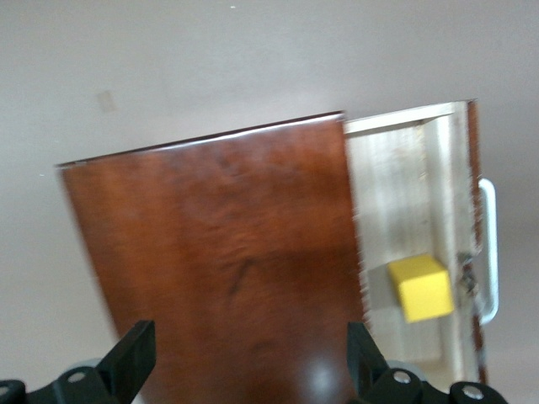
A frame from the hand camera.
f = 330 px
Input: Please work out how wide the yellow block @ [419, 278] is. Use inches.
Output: 2.1 inches
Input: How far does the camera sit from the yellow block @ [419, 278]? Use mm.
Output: 340 millimetres
